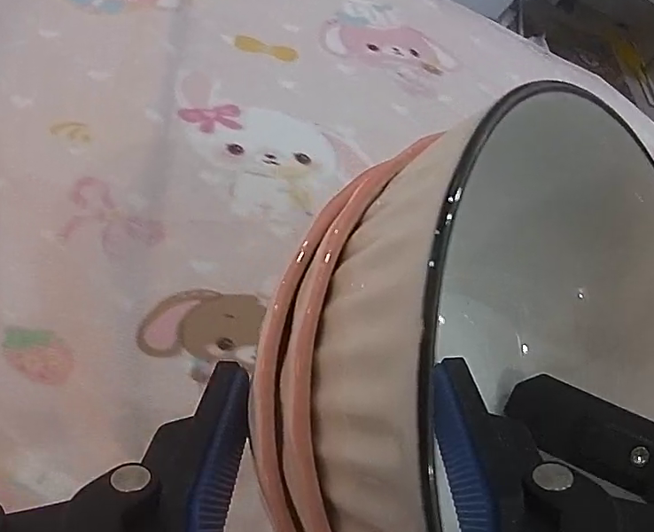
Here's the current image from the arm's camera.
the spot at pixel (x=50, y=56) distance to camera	23 cm.
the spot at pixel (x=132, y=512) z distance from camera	7 cm.
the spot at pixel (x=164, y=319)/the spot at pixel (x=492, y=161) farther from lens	The spot at pixel (x=164, y=319).
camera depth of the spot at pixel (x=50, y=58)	22 cm.
